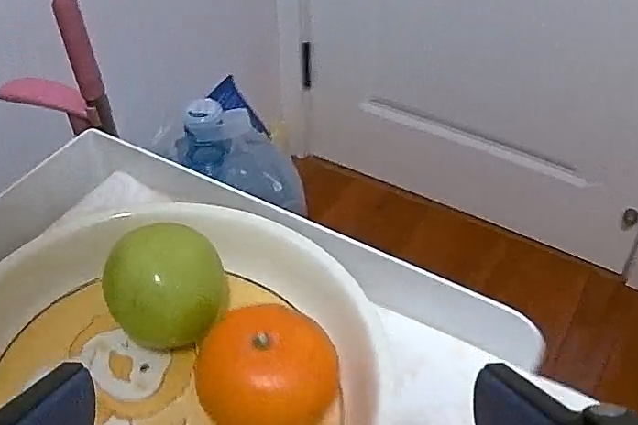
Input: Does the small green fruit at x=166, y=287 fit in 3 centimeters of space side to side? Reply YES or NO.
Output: NO.
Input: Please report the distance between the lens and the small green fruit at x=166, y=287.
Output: 281 millimeters from the camera.
